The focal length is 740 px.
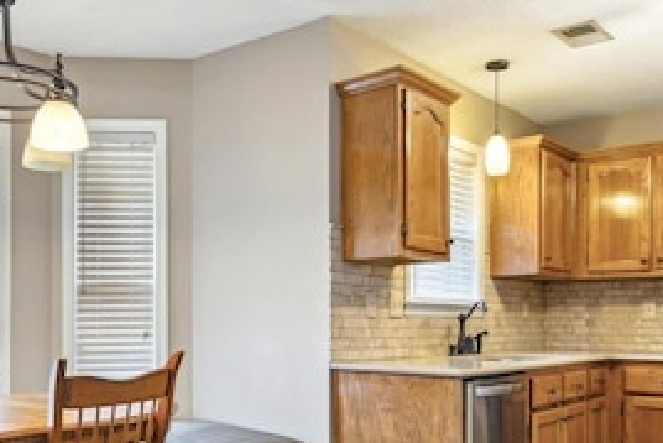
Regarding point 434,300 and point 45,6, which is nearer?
point 45,6

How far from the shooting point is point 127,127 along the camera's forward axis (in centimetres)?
396

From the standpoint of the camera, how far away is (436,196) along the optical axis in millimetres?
3734

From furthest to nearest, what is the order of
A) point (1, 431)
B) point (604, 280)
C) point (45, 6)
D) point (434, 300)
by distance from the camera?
point (604, 280)
point (434, 300)
point (45, 6)
point (1, 431)

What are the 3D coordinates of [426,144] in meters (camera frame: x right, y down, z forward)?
(0.44, -0.34, 3.67)

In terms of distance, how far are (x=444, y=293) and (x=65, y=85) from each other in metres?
2.64

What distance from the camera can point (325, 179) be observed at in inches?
139

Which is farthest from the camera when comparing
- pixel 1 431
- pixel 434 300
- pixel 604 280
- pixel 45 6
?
pixel 604 280

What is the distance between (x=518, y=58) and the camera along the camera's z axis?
426cm

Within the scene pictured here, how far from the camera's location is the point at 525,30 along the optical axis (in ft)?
12.7

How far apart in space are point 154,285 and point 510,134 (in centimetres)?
267

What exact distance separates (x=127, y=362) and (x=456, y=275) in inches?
80.3

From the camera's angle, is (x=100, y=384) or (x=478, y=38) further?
(x=478, y=38)

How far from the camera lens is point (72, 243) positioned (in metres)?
3.81

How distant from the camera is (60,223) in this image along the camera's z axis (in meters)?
3.82

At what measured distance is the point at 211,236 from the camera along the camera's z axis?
3.89 meters

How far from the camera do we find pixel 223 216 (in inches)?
152

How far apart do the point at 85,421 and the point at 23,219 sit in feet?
5.90

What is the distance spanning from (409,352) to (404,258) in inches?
29.6

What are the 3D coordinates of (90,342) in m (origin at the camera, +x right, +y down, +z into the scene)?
(-1.28, 0.64, 3.76)

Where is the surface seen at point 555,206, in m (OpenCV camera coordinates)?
(1.42, -0.06, 4.95)

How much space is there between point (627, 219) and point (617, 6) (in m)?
1.78
